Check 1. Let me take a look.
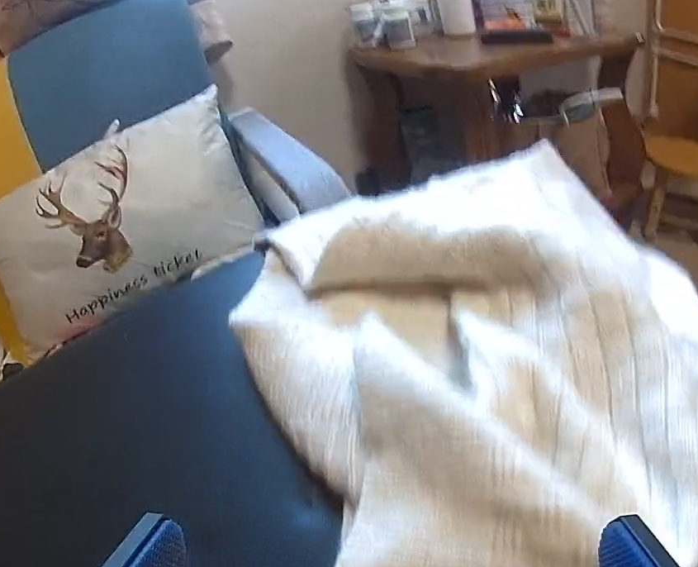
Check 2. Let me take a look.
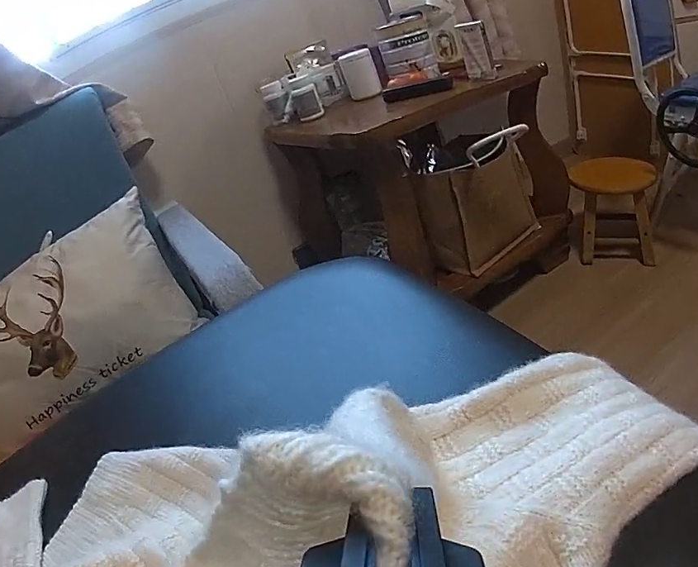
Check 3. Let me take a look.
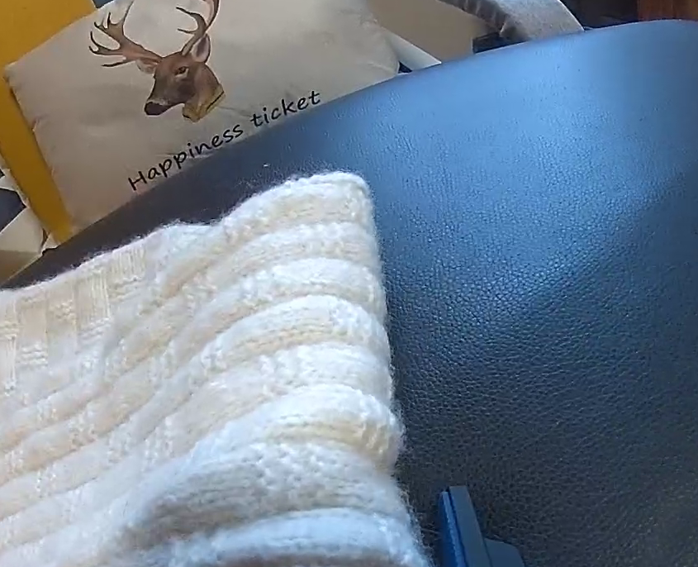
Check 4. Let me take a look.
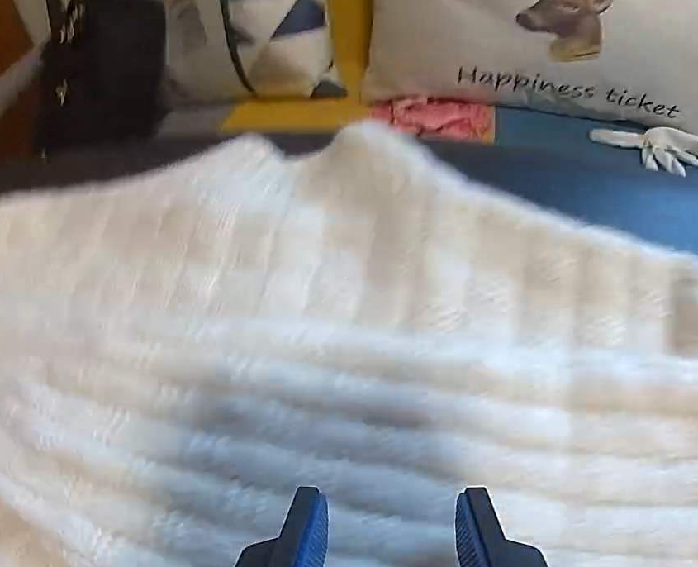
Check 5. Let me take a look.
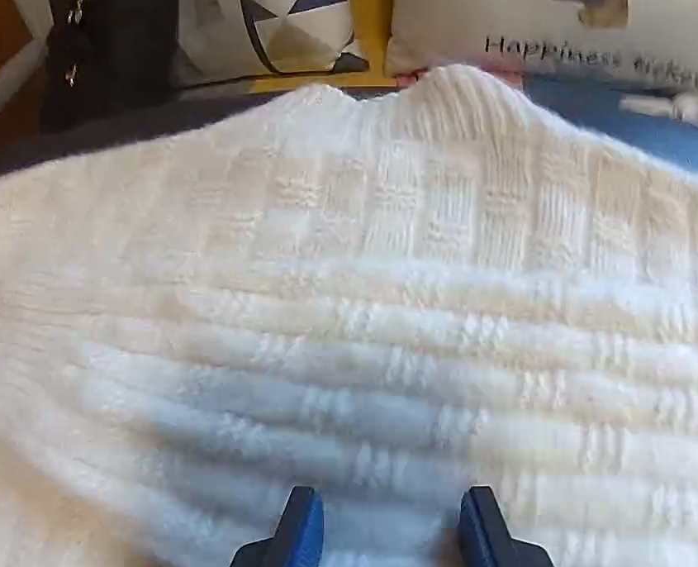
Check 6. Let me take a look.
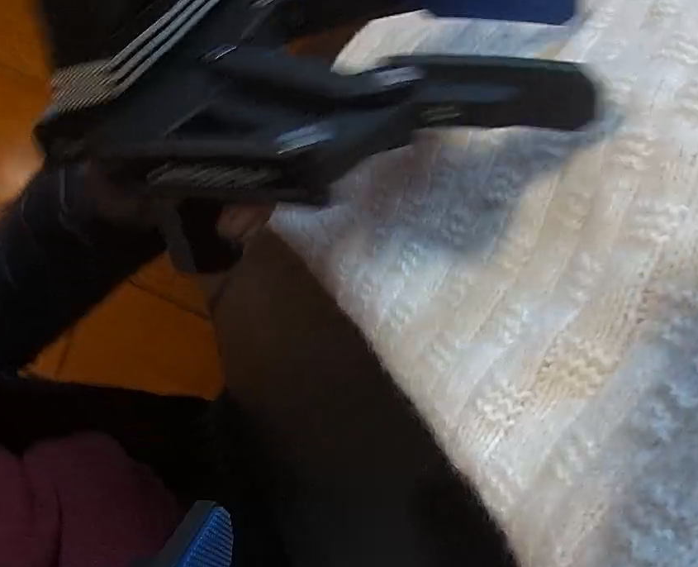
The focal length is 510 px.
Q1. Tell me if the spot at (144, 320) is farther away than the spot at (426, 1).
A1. Yes

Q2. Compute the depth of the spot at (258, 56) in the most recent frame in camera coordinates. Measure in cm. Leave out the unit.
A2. 11.9

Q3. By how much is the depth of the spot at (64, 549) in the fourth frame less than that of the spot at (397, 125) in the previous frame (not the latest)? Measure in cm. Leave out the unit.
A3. 5.8

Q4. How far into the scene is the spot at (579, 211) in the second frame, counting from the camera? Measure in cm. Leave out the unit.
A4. 125.3

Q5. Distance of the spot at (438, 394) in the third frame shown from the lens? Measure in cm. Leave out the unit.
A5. 14.7

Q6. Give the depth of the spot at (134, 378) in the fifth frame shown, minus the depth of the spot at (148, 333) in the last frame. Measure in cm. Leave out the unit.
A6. -93.2

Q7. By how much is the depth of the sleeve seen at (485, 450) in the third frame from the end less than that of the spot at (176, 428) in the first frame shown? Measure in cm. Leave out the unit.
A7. 20.7

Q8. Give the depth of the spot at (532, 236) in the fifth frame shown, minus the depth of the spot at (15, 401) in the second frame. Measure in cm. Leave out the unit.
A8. -62.3

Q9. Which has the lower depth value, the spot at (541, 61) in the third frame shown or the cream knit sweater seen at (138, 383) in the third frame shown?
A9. cream knit sweater seen at (138, 383) in the third frame shown

